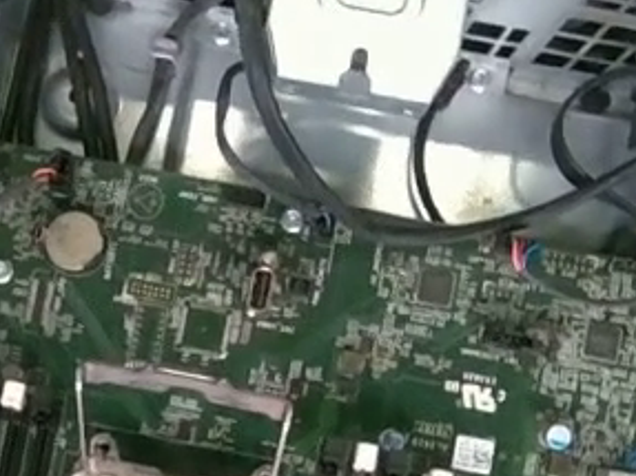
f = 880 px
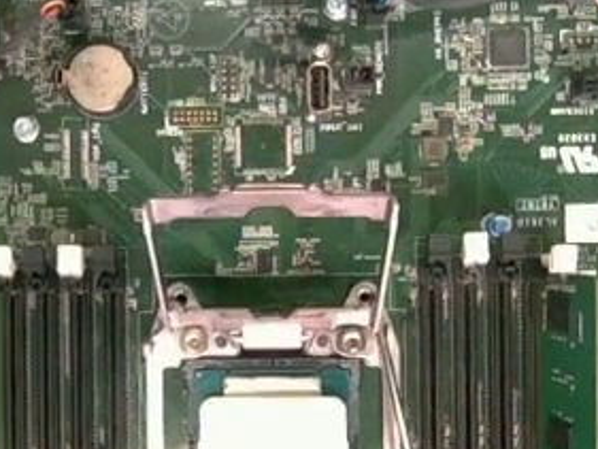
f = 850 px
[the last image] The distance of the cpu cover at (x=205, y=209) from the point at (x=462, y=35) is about 3.7 inches.
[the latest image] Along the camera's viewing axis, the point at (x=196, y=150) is 10.0 inches out.
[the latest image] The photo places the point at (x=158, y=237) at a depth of 9.7 inches.
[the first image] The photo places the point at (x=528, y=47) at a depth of 12.4 inches.
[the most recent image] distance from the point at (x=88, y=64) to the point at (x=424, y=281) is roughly 4.7 inches
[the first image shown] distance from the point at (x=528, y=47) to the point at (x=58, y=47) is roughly 6.5 inches
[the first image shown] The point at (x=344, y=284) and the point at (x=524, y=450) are 3.2 inches apart.
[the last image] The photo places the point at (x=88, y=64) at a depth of 9.8 inches.
